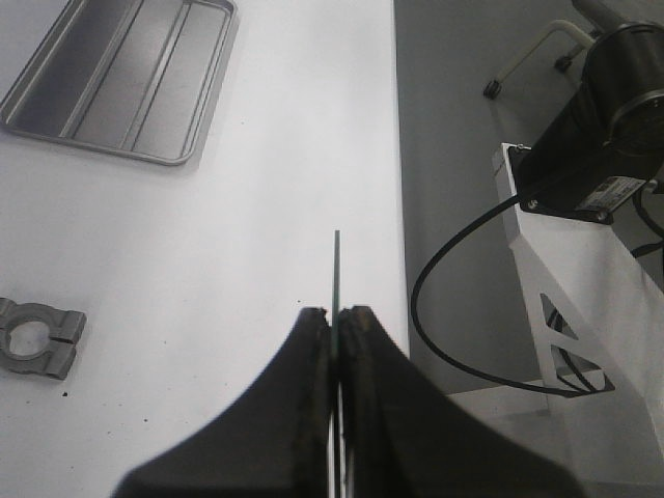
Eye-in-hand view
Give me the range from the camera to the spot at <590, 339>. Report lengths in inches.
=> About 18.2 in.
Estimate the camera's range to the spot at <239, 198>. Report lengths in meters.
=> About 0.405 m.
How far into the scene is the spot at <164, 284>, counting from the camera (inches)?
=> About 13.7 in.
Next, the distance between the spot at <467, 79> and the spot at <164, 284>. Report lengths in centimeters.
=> About 195.0 cm.
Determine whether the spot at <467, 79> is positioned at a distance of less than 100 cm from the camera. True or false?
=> False.
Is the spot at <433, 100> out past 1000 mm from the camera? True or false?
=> True.
